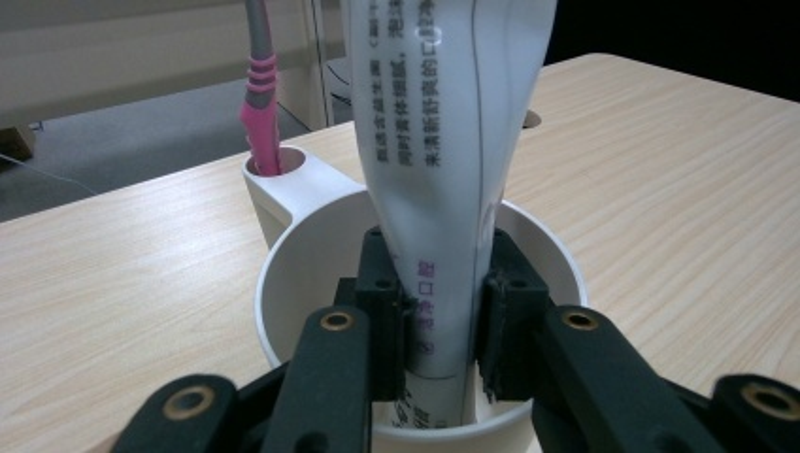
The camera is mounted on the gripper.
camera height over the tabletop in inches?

It's 6.6 inches up.

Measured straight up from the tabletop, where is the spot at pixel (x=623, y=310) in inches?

Its height is 0.0 inches.

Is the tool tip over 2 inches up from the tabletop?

yes

